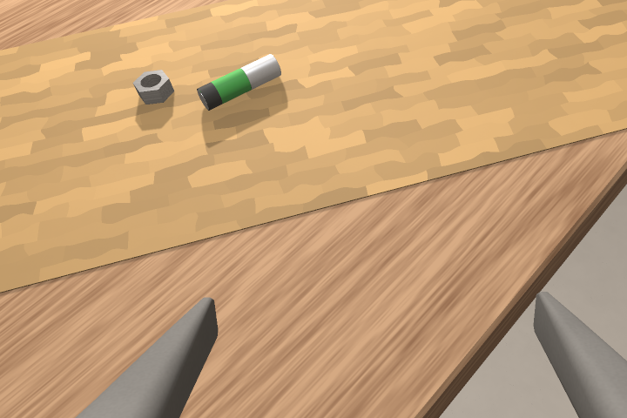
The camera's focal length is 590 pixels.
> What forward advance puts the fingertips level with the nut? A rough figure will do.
~0.21 meters
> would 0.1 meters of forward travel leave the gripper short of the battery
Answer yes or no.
Yes
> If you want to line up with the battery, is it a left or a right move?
Left
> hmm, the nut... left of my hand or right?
Left
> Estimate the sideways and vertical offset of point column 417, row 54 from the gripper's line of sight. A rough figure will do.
Right: 0.03 meters and up: 0.04 meters
